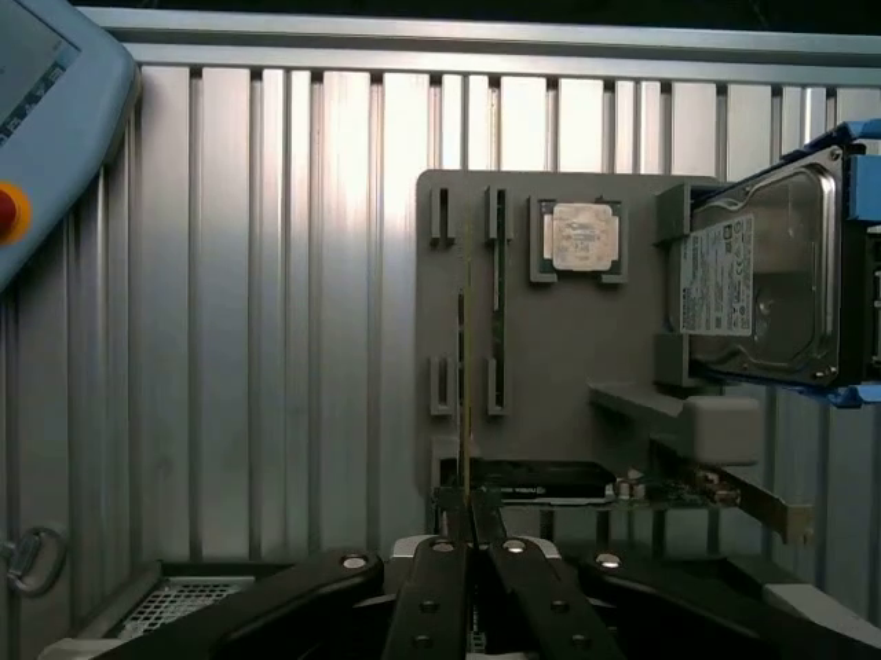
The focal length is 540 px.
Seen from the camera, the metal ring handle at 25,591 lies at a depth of 351 mm.
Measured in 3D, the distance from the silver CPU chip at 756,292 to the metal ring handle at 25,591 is 475 mm.
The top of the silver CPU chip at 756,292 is 152 mm above the table.
